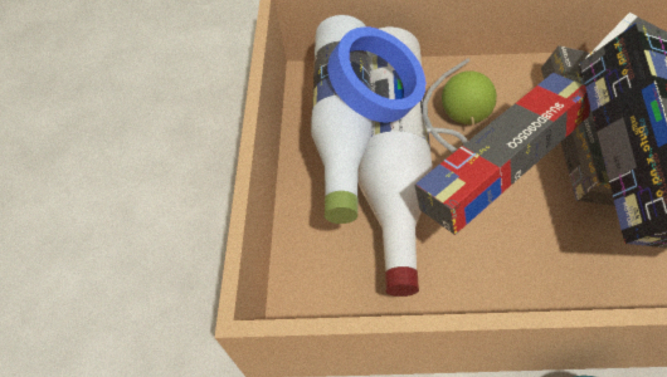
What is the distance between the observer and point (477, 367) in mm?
504

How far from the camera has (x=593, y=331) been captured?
419 mm

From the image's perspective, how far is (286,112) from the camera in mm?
685

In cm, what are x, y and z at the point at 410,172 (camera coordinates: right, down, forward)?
(7.5, -1.5, 54.6)

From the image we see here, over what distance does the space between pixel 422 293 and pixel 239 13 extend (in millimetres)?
468

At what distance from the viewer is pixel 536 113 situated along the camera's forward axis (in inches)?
19.96

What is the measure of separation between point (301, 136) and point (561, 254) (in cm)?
31.1

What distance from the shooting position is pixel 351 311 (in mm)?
553

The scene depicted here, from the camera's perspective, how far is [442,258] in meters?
0.573

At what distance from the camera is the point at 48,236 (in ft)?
2.049

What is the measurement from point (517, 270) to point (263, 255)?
0.248m

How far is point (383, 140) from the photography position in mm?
563

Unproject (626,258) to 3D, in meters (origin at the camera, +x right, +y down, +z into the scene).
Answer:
(0.290, 0.069, 0.557)
